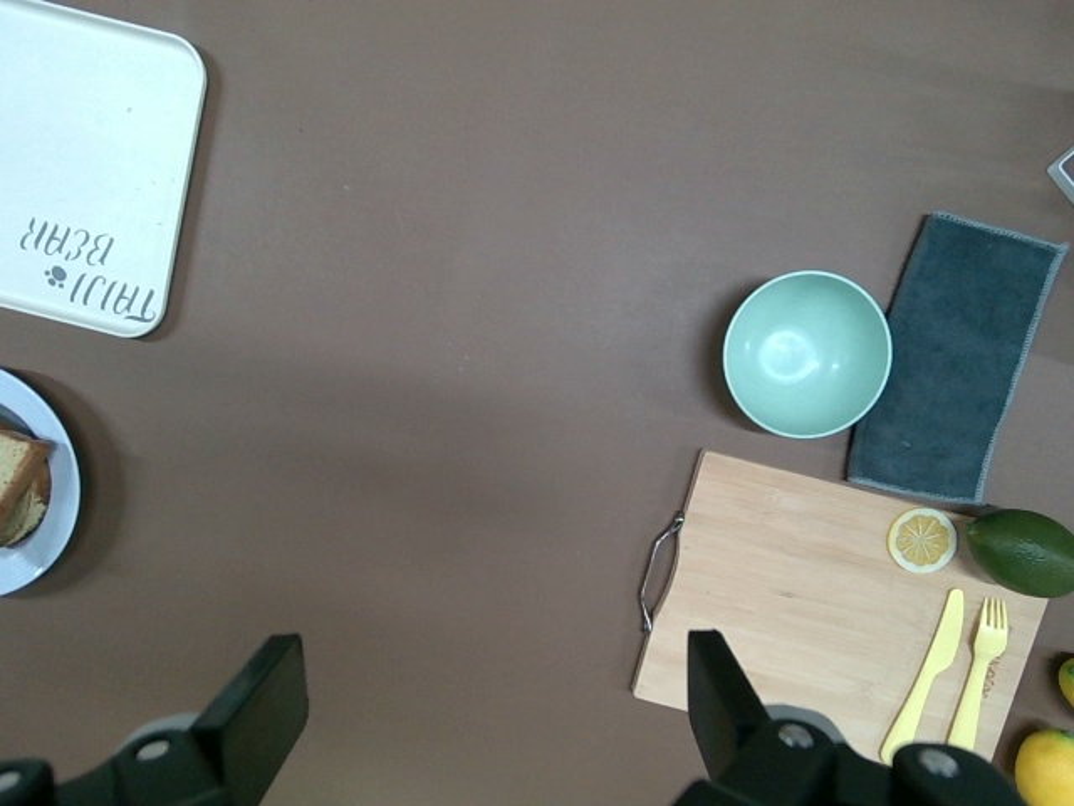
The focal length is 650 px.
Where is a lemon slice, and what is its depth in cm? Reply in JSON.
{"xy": [923, 538], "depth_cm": 56.3}
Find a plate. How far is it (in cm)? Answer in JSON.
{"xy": [24, 410], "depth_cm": 57.0}
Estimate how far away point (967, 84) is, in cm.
53.8
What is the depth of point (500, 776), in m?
0.614
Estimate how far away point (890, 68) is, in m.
0.540
